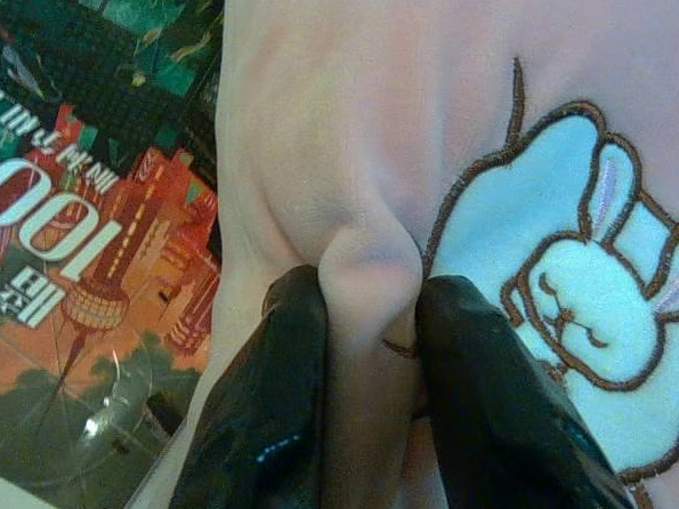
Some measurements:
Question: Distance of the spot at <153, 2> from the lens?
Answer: Approximately 7.8 inches.

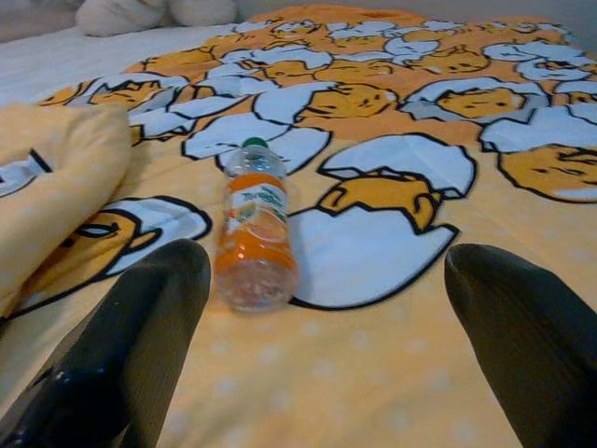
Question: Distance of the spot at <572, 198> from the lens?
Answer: Approximately 12.4 inches.

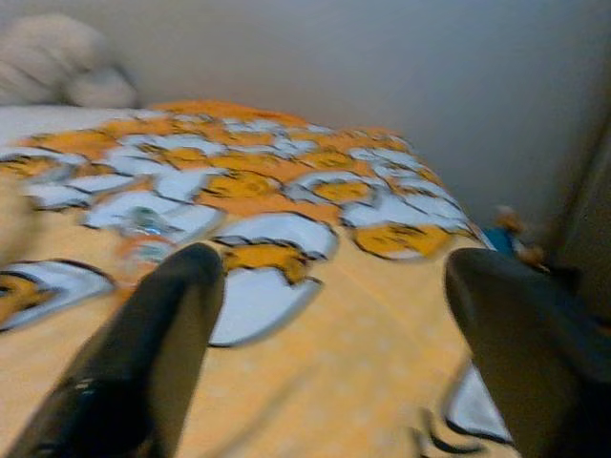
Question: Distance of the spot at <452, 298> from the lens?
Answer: Approximately 4.0 inches.

